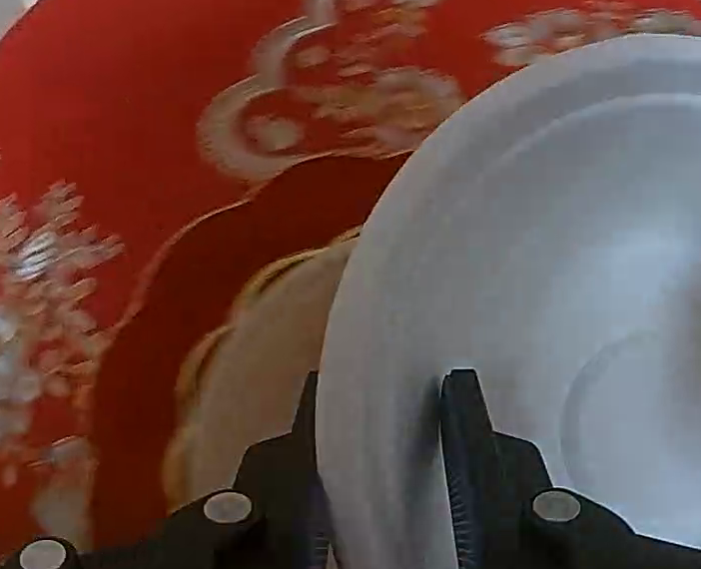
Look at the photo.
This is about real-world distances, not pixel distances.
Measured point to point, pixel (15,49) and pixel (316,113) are 20 cm apart.
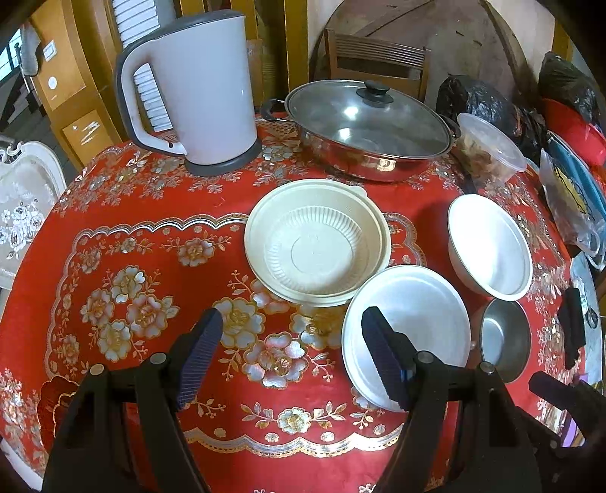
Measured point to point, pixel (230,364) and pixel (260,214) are 16 cm apart.
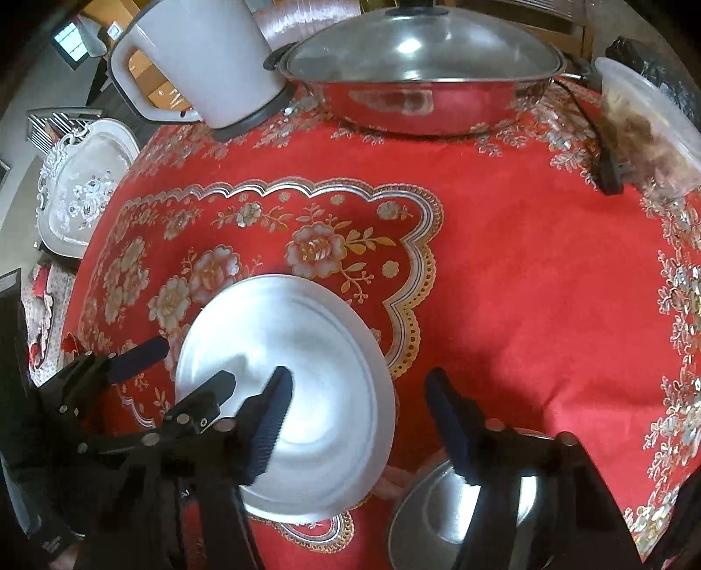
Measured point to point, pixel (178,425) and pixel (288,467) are 7 cm apart.
